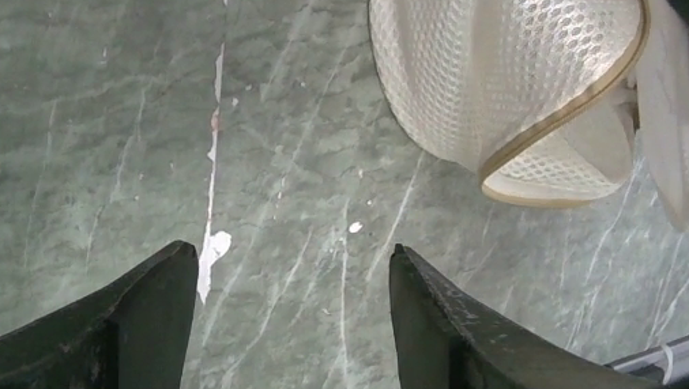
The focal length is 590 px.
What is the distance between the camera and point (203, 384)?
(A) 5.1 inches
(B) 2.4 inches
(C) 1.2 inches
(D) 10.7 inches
D
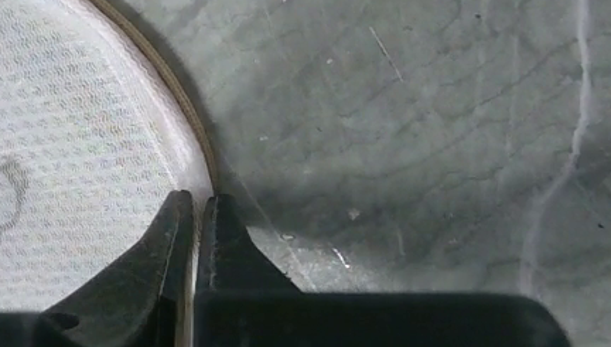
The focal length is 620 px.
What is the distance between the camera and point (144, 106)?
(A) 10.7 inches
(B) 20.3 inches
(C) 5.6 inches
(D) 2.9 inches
C
